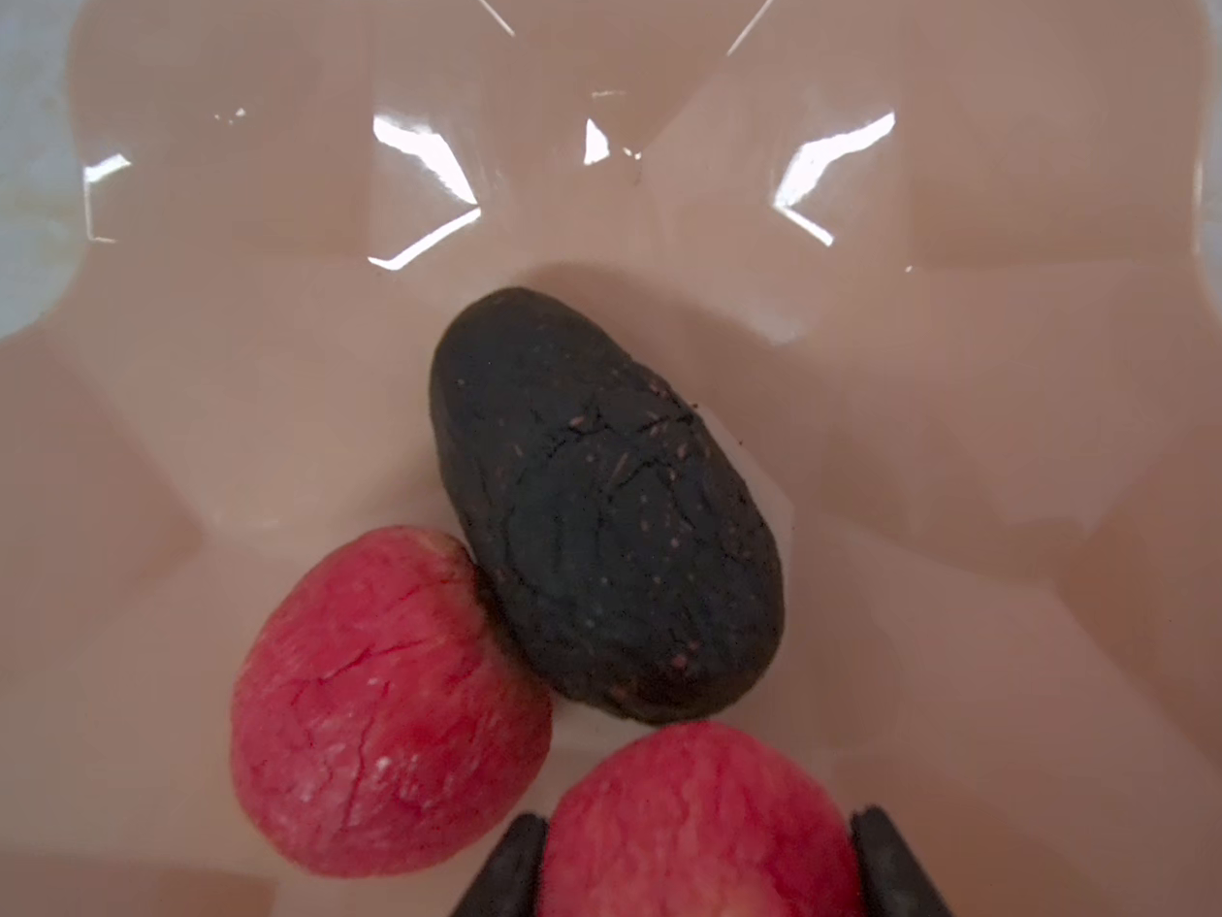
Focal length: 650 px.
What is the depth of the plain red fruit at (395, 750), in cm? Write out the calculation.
Physical size ~ 5.1 cm
Endpoints: (298, 582), (455, 853)
Size in pixels = sqrt((455 - 298)**2 + (853 - 582)**2) = 313 px
Depth = focal length * physical size / size in pixels = 650 * 5.1 / 313 = 10.6 cm
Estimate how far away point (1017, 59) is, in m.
0.12
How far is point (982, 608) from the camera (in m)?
0.14
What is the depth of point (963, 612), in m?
0.14
